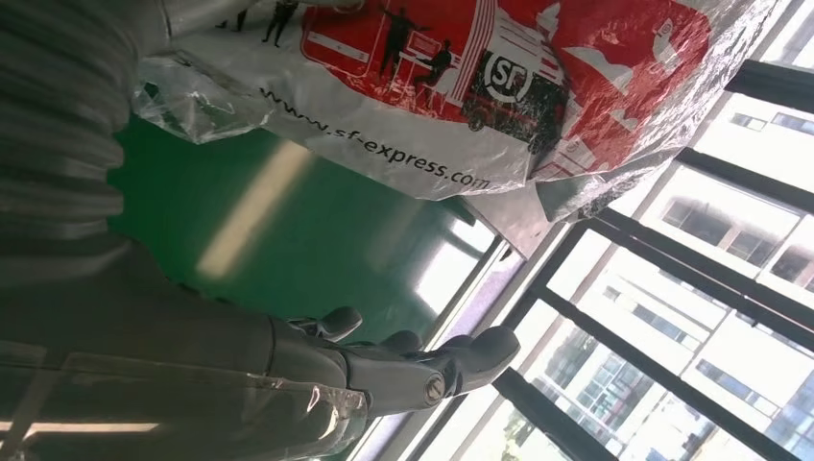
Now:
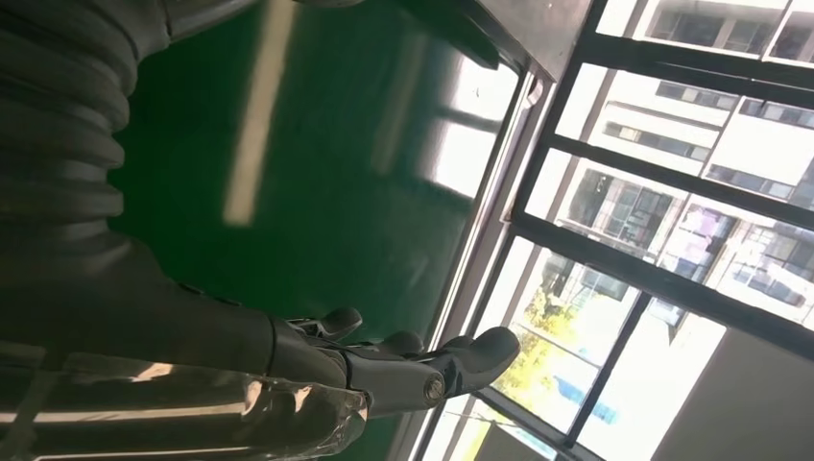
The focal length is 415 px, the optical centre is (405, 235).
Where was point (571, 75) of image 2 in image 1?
[574, 236]
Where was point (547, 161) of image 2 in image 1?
[533, 310]
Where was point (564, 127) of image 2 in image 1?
[557, 283]
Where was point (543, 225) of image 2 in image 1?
[513, 376]
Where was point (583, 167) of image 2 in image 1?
[569, 326]
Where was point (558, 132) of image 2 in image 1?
[549, 286]
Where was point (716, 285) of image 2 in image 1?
out of view
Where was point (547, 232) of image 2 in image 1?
[514, 385]
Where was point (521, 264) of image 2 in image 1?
[480, 410]
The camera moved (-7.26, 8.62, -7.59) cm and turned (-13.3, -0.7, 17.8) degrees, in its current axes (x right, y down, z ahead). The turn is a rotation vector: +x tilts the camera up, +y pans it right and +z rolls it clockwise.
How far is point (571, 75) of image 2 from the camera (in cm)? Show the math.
Same point in image 1: (574, 236)
Lens distortion: small
Corrected for the turn = (574, 236) rotated by (13.3, 0.7, -17.8) degrees = (564, 83)
Shift in y = 83 - 75 = 8 px, too small to triangulate
Estimated depth ≈ 260.8 cm
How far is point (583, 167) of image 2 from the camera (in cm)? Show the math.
Same point in image 1: (569, 326)
Lens distortion: small
Corrected for the turn = (569, 326) rotated by (13.3, 0.7, -17.8) degrees = (578, 175)
Shift in y = 175 - 167 = 8 px, too small to triangulate
Estimated depth ≈ 258.3 cm
